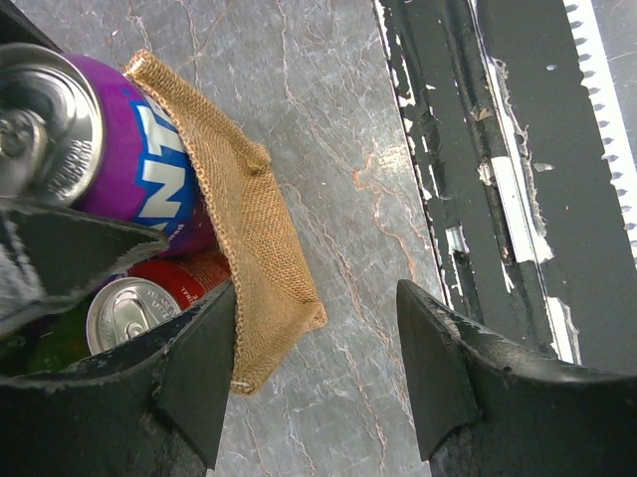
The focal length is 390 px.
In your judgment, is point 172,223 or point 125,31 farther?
point 125,31

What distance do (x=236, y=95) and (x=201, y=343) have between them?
239 millimetres

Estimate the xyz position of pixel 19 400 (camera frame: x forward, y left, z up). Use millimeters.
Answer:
(43, 34, -18)

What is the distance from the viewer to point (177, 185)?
0.136 meters

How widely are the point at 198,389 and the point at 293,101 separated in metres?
0.233

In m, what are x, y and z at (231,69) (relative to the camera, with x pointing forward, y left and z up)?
(0.293, 0.071, 0.128)

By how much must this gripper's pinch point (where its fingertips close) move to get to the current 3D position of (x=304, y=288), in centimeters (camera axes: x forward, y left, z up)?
(11.1, 1.1, -1.5)

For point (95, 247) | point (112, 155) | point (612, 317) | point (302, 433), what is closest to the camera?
point (95, 247)

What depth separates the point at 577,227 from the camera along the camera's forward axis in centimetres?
24.1

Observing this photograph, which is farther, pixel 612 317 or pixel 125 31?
pixel 125 31

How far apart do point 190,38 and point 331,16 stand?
0.112 m

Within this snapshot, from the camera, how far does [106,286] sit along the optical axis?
7.09 inches

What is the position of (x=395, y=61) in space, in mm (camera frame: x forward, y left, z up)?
(268, -49, 123)

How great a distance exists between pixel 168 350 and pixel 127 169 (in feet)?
0.195

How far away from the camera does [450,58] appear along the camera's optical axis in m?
0.260

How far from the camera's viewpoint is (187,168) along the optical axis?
14.1 cm

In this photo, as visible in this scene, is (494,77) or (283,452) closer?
(494,77)

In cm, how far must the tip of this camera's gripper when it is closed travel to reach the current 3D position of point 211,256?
7.9

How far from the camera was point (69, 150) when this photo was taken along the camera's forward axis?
105mm

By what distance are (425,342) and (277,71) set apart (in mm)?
243

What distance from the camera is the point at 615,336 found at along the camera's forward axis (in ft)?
0.775

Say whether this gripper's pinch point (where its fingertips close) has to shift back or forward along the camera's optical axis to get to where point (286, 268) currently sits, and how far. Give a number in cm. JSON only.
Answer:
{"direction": "forward", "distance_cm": 10.2}

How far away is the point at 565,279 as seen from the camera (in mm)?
243

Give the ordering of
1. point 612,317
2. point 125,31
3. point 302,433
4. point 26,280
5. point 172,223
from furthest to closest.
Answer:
point 125,31 > point 302,433 > point 612,317 > point 172,223 > point 26,280

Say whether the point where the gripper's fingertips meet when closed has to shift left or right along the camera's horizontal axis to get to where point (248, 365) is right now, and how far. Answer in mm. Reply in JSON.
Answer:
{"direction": "left", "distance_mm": 26}

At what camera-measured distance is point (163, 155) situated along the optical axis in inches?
4.96

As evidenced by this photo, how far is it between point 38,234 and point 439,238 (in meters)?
0.230
